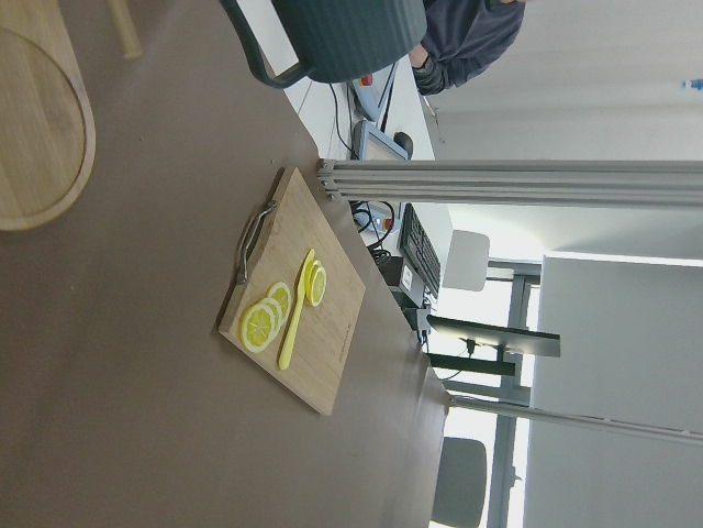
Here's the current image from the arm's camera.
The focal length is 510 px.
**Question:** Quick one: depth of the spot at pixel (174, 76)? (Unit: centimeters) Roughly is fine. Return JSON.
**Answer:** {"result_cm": 48}

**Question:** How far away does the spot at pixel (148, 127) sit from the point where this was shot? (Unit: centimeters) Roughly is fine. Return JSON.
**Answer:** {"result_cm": 46}

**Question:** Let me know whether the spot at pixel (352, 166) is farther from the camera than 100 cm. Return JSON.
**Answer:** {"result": false}

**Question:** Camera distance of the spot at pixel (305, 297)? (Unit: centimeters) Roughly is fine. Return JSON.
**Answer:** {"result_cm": 72}

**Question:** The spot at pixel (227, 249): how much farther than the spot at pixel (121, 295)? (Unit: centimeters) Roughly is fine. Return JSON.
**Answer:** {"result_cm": 13}

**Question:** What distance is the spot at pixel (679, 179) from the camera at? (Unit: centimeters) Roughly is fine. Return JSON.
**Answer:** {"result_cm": 58}

